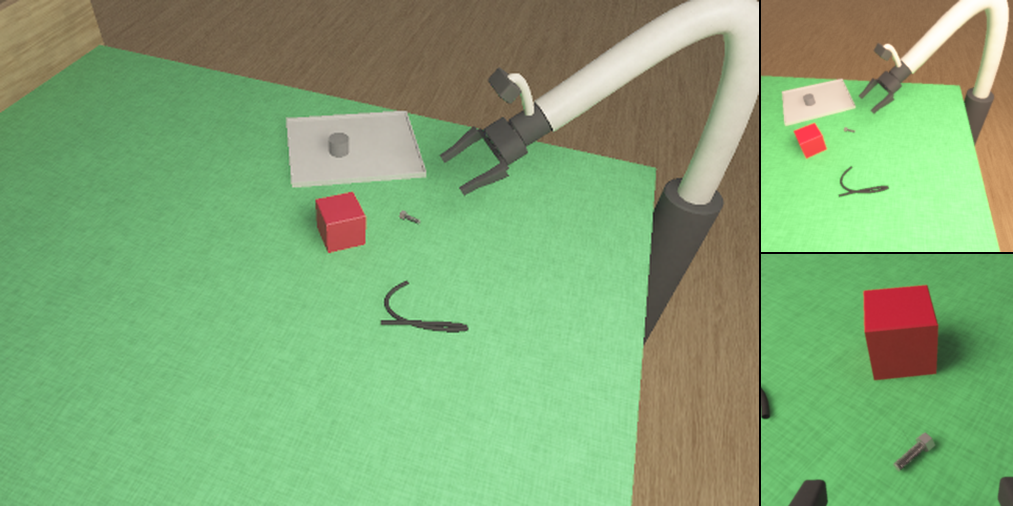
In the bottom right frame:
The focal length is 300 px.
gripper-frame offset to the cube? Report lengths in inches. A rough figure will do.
0 in to the left / 2 in up / 5 in forward.
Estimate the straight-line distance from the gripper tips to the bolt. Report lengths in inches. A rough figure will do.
4 in.
